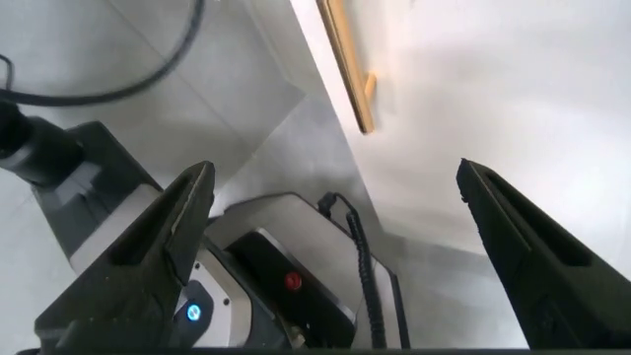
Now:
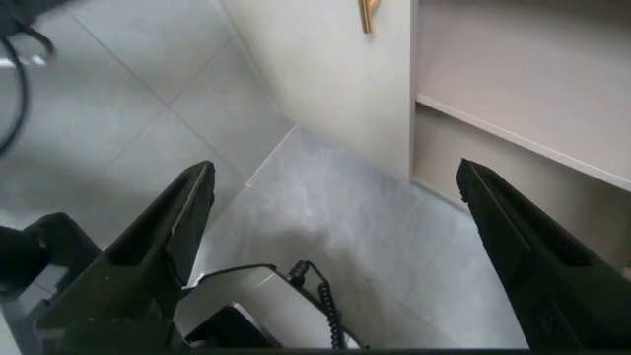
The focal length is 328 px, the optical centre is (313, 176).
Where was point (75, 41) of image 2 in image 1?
out of view
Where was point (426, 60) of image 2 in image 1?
out of view
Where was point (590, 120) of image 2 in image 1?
out of view
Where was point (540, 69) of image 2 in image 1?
out of view
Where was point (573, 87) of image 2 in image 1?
out of view
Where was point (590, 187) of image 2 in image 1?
out of view
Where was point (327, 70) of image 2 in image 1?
out of view
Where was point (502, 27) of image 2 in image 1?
out of view
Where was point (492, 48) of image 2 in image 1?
out of view
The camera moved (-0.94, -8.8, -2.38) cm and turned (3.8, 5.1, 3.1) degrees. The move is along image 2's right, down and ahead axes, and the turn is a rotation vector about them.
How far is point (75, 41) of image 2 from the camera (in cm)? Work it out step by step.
In image 1: out of view, so can't triangulate
Estimated depth ≈ 52.9 cm
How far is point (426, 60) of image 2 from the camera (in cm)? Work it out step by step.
In image 1: out of view, so can't triangulate
Estimated depth ≈ 49.5 cm
